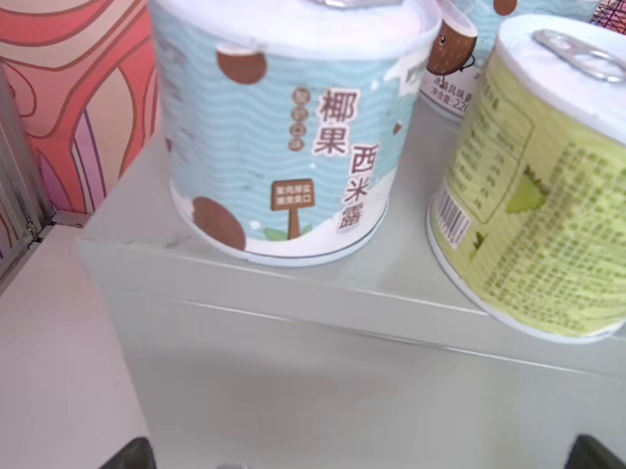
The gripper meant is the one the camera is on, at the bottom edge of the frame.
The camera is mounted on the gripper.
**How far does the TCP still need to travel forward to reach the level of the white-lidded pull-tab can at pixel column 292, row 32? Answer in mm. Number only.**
36

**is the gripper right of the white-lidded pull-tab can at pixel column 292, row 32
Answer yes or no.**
yes

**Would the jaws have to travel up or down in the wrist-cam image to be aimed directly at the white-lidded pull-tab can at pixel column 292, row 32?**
up

